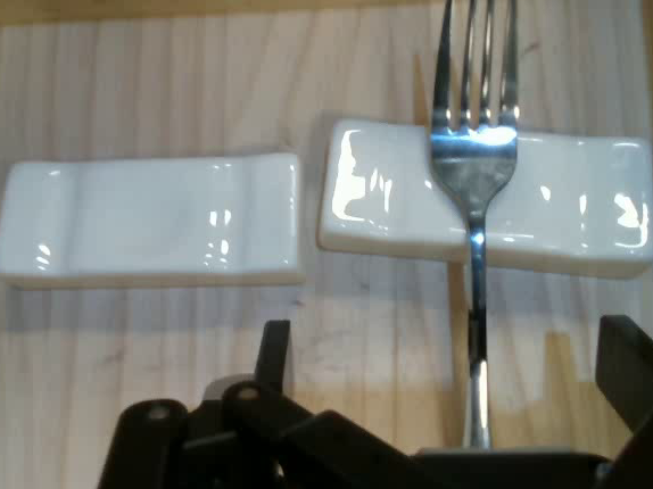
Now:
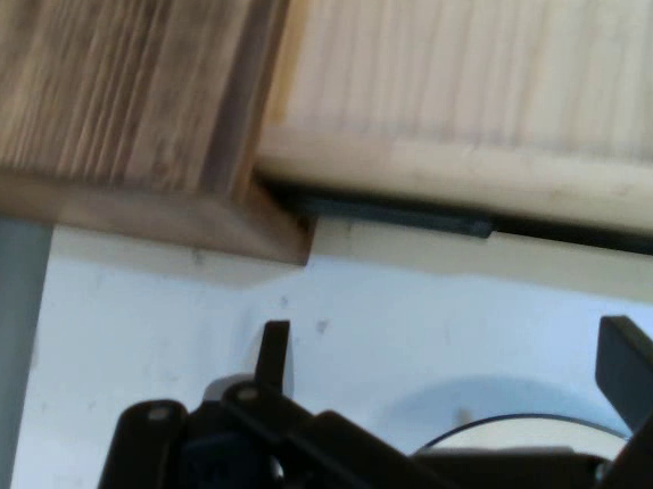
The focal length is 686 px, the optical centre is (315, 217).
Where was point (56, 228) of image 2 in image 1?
out of view
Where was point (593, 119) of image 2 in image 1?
out of view
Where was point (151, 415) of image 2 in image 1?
on the gripper
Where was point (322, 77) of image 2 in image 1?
out of view
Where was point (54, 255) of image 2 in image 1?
out of view
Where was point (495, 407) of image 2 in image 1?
out of view
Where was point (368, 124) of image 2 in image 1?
out of view
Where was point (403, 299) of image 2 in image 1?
out of view
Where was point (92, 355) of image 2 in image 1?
out of view
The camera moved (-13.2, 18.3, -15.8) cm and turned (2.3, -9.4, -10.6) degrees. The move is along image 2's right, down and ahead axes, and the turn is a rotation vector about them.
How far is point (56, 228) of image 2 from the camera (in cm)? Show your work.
Same point in image 1: out of view, so can't triangulate
Estimated depth ≈ 45.3 cm
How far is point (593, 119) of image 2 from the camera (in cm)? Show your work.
Same point in image 1: out of view, so can't triangulate
Estimated depth ≈ 37.2 cm
